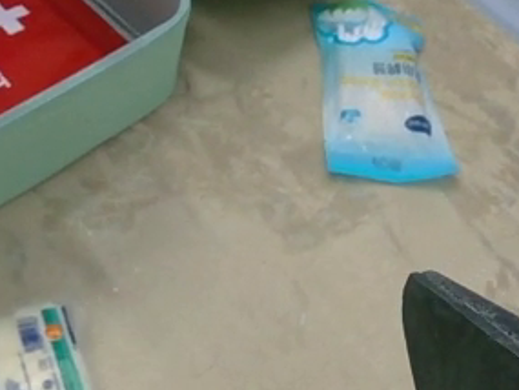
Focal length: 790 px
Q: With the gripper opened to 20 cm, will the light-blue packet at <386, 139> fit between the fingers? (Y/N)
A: Y.
